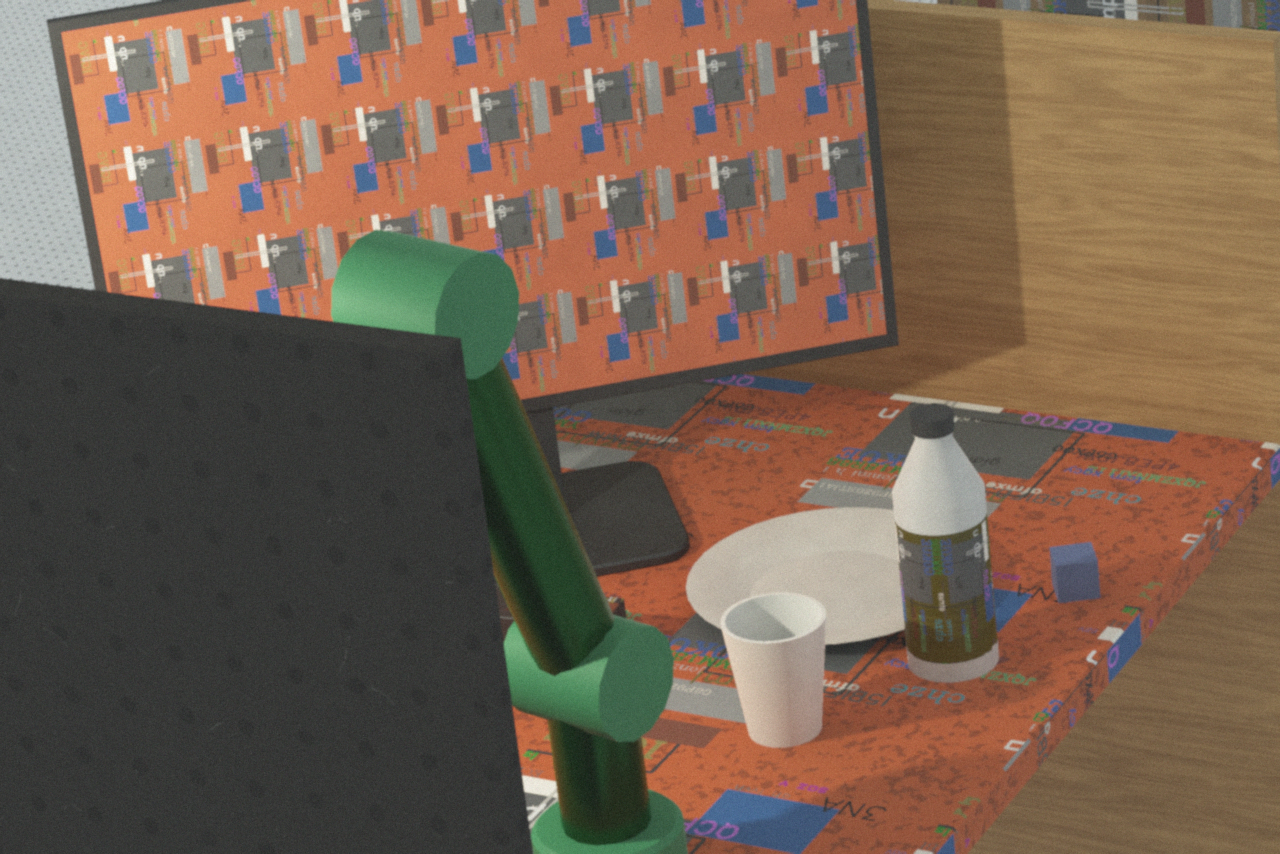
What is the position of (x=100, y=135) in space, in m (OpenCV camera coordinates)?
(-0.388, -0.210, 3.032)

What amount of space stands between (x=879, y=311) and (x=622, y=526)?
255 mm

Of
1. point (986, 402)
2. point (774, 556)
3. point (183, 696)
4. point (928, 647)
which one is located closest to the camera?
point (183, 696)

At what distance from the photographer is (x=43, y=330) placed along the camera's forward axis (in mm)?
2248

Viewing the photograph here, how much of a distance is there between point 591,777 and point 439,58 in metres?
0.606

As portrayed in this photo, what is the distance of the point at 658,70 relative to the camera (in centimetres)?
309.1

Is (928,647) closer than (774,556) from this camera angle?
Yes

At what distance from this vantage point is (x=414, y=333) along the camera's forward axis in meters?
2.148

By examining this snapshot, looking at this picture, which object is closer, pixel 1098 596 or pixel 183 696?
pixel 183 696

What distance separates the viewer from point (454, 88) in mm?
3067

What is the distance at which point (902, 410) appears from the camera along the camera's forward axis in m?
3.364

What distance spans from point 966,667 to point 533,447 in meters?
0.494

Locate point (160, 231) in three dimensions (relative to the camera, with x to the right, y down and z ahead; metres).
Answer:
(-0.349, -0.142, 3.070)

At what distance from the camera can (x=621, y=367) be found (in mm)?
3183

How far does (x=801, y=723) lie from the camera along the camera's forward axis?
2895 millimetres

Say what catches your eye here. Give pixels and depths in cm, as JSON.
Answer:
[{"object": "cube", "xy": [1075, 572], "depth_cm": 303.6}, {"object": "monitor", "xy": [524, 149], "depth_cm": 309.6}]

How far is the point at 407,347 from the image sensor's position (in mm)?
2133

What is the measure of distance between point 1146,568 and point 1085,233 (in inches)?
11.83
